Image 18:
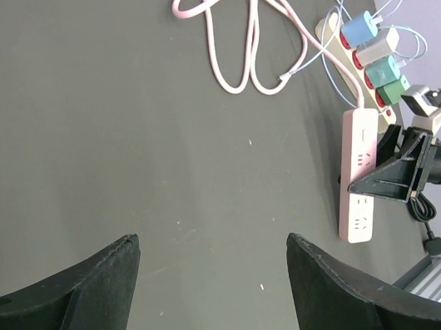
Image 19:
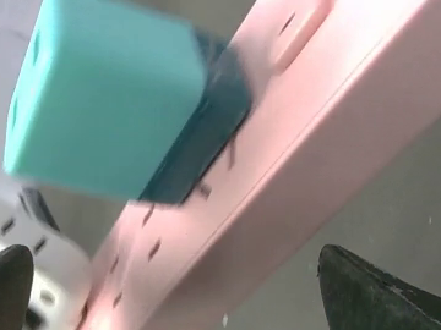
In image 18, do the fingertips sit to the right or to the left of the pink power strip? left
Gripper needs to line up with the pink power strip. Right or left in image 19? right
